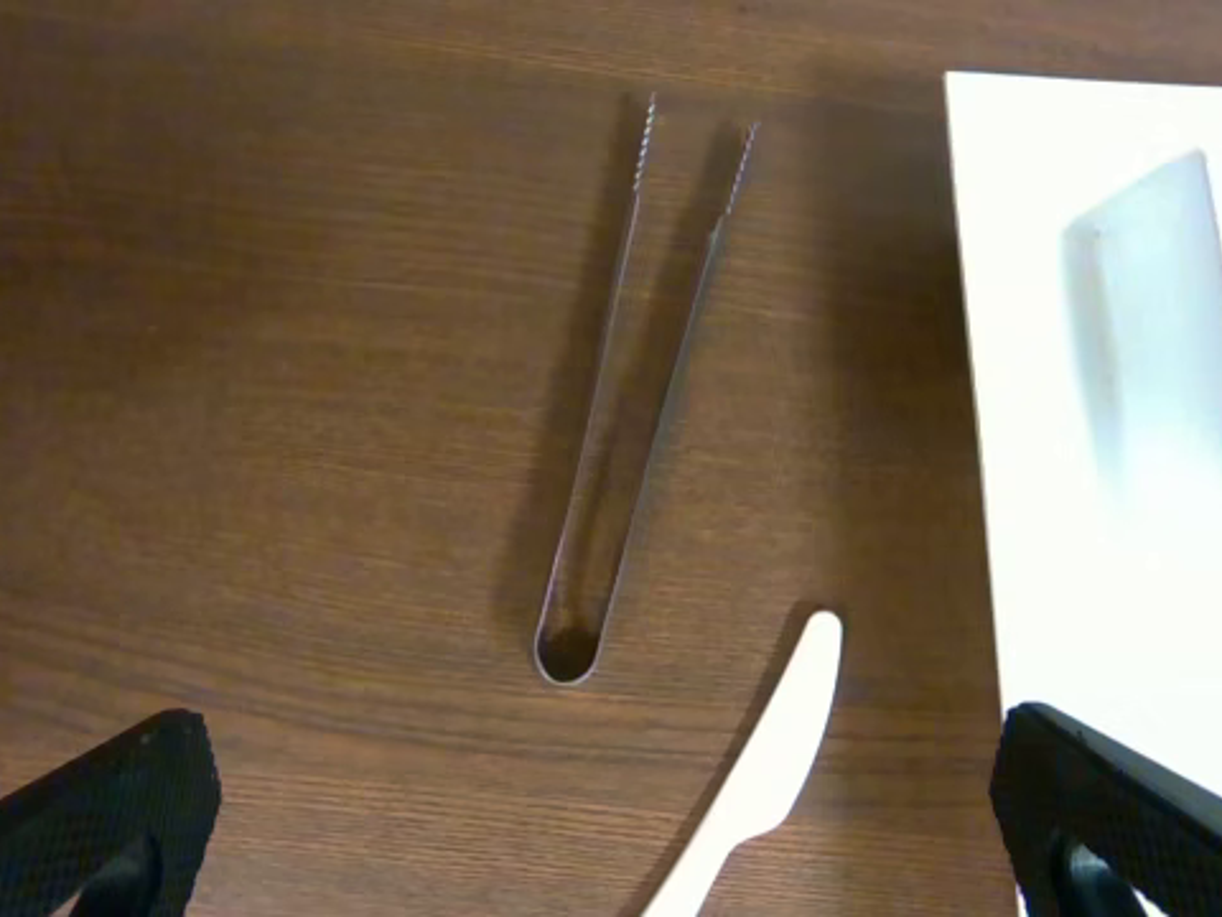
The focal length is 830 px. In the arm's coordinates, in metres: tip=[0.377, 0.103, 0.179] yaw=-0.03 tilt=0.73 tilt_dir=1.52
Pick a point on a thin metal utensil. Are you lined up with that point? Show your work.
Thin metal utensil: pixel (566, 645)
Spot straight below the gripper: (594, 713)
Error right in the image ≈ -0.010 m
Error up in the image ≈ 0.023 m
Image right, in the arm's axes = (cos(yaw), sin(yaw)) = (cos(-0.03), sin(-0.03)) = (1.000, -0.030)
Image up, in the arm's axes = (-sin(yaw), cos(yaw)) = (0.030, 1.000)
Move = error right × image right + error up × image up = -0.010 × (1.000, -0.030) + 0.023 × (0.030, 1.000) = (-0.009, 0.023) m
Goal = tip + move = (0.377, 0.103) + (-0.009, 0.023) = (0.368, 0.126) m
Length of the move = √((-0.009)² + 0.023²) = 0.025 m
Lined up (within 0.02 m)? 0.025 ≥ 0.02, so no
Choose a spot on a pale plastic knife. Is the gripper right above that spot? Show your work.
Pale plastic knife: pixel (757, 793)
Spot straight below the gripper: (594, 713)
Error right in the image ≈ 0.055 m
Error up in the image ≈ -0.024 m
Image right, in the arm's axes = (cos(yaw), sin(yaw)) = (cos(-0.03), sin(-0.03)) = (1.000, -0.030)
Image up, in the arm's axes = (-sin(yaw), cos(yaw)) = (0.030, 1.000)
Move = error right × image right + error up × image up = 0.055 × (1.000, -0.030) + (-0.024) × (0.030, 1.000) = (0.054, -0.026) m
Goal = tip + move = (0.377, 0.103) + (0.054, -0.026) = (0.431, 0.077) m
Length of the move = √(0.054² + (-0.026)²) = 0.060 m
Lined up (within 0.02 m)? 0.060 ≥ 0.02, so no
